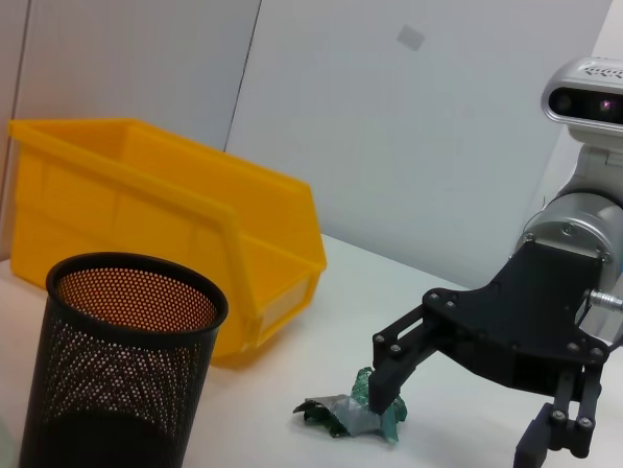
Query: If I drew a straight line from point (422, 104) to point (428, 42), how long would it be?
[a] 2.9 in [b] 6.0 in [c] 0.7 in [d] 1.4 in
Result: [a]
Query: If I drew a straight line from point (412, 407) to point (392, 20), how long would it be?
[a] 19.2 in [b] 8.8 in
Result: [a]
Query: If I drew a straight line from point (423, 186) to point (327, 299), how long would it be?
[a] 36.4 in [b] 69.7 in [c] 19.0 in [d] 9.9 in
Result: [d]
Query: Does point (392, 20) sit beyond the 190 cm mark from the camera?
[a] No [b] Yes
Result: [a]
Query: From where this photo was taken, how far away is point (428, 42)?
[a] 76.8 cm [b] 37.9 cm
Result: [a]
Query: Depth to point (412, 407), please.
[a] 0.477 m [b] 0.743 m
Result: [a]
